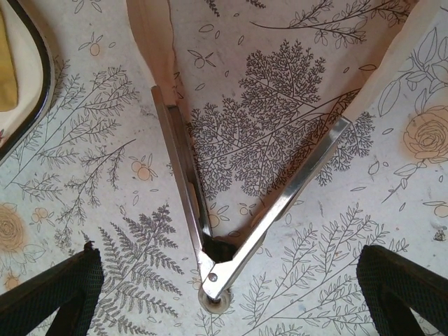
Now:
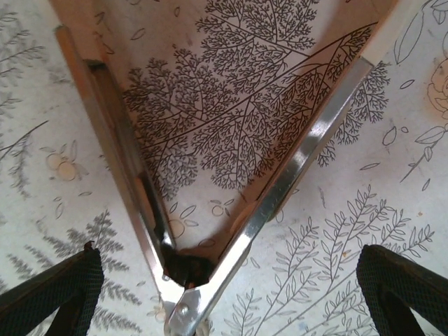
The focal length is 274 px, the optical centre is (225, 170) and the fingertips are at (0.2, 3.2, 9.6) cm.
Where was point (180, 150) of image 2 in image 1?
[221, 165]
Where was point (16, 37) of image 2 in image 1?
[123, 85]
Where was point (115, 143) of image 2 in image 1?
[179, 158]
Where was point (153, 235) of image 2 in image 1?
[198, 223]
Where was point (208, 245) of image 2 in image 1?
[235, 235]
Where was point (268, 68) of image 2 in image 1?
[286, 114]
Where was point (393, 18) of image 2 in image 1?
[366, 88]
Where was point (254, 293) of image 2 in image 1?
[266, 276]
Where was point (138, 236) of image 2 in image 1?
[187, 222]
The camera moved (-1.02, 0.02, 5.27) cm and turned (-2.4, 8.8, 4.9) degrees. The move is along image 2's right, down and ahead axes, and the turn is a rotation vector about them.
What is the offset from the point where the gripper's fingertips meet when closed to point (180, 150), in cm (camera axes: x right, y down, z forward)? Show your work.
Match in image 1: (221, 165)
Lens distortion: small
Corrected for the turn = (221, 165) rotated by (2.4, -8.8, -4.9) degrees = (178, 156)
Disparity in y = 156 - 150 = 6 px, too small to triangulate
Depth by eye ≈ 12.6 cm
Right of the camera = (x - centre x) × depth / focal length = (180 - 225) × 12.6 / 274 = -2.1 cm
Down from the camera = (y - centre y) × depth / focal length = (150 - 170) × 12.6 / 274 = -0.9 cm
Offset = (right, down, depth) - fingertips = (-2.1, -0.9, 12.6) - (0.2, 3.2, 9.6) = (-2.3, -4.1, 3.0) cm
Would the fingertips close on that exact spot? no
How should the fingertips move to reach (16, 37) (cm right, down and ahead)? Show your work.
Match in image 1: (123, 85)
Lens distortion: small
Corrected for the turn = (123, 85) rotated by (2.4, -8.8, -4.9) degrees = (62, 77)
Disparity in x = 62 - 16 = 46 px
Pixels from centre = 62 - 225 = -163 px
Depth = (focal length × move right - pixels from centre × move ahead) / disparity = (274 × (-1.02) - (-163) × 5.27) / 46 = (-279.48 - (-859.01)) / 46 = 579.53 / 46 = 12.6 cm
Right of the camera = (x - centre x) × depth / focal length = (16 - 225) × 12.6 / 274 = -9.6 cm
Down from the camera = (y - centre y) × depth / focal length = (37 - 170) × 12.6 / 274 = -6.1 cm
Offset = (right, down, depth) - fingertips = (-9.6, -6.1, 12.6) - (0.2, 3.2, 9.6) = (-9.8, -9.3, 3.0) cm
Would the fingertips close on that exact spot? no
